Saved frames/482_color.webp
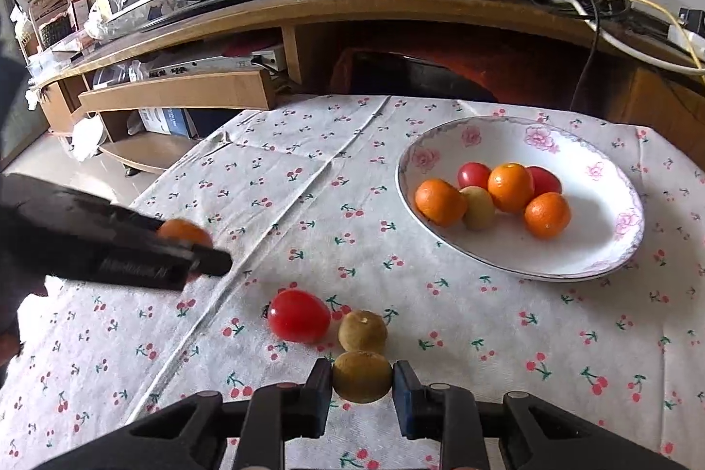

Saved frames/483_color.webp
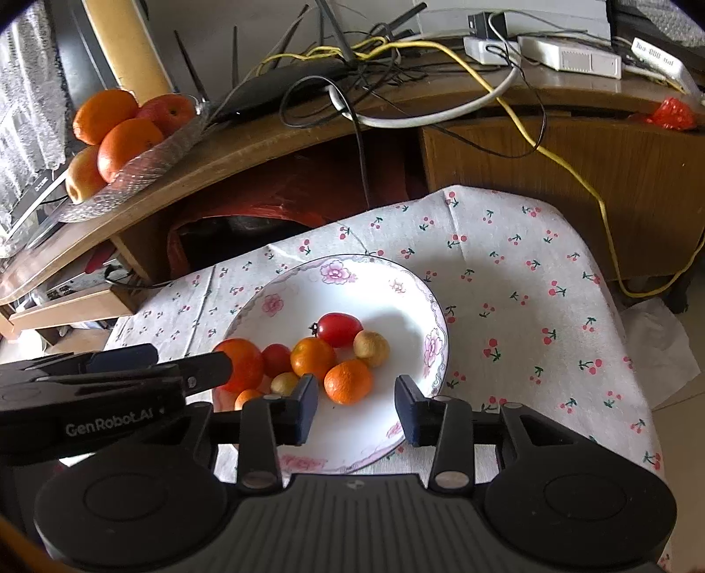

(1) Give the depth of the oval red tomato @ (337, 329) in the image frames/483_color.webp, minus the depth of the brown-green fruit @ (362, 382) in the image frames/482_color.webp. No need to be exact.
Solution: 11 cm
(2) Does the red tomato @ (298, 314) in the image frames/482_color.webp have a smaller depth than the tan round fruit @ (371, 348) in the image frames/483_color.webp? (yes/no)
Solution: yes
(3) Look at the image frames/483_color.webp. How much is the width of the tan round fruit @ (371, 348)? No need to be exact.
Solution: about 3 cm
